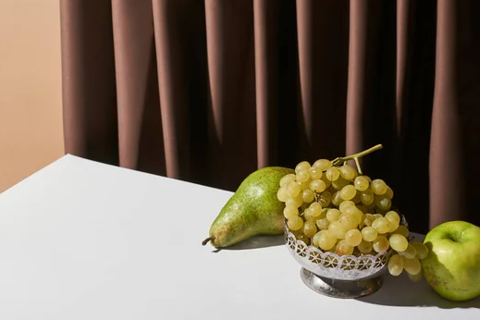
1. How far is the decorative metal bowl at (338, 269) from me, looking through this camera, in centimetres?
103.1 centimetres.
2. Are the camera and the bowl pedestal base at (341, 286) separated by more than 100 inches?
No.
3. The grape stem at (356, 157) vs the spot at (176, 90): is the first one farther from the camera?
No.
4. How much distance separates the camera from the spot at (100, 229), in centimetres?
121.5 centimetres.
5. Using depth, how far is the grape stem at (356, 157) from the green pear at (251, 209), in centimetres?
14.7 centimetres.
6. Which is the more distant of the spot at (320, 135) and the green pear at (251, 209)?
The spot at (320, 135).
